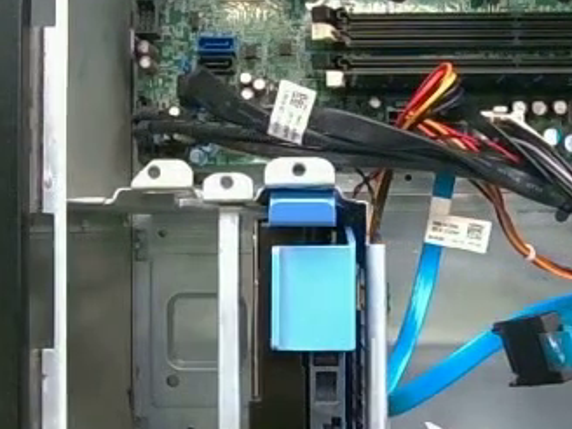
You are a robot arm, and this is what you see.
**Question:** How much greater is the camera distance to the spot at [86, 326] than to the disk @ [314, 295]? Round it.
**Answer:** 3 inches more distance.

**Question:** How much greater is the camera distance to the spot at [529, 215] than to the spot at [356, 382]? Round it.
**Answer:** 5 inches more distance.

**Question:** How much greater is the camera distance to the spot at [122, 246] than to the spot at [283, 265]? Round it.
**Answer:** 5 inches more distance.

**Question:** How far back from the lens is the spot at [515, 272]? Round it.
**Answer:** 13 inches from the camera.

**Question:** Find the distance between the spot at [539, 405] and the camera. Round it.
**Answer:** Depth: 13 inches.

**Question:** how far is the spot at [539, 405] from the spot at [283, 265] in real life
Round it.
**Answer:** Straight line: 8 inches.

**Question:** The disk @ [314, 295] from the spot at [86, 326], distance? Round it.
**Answer:** It comes to 5 inches.

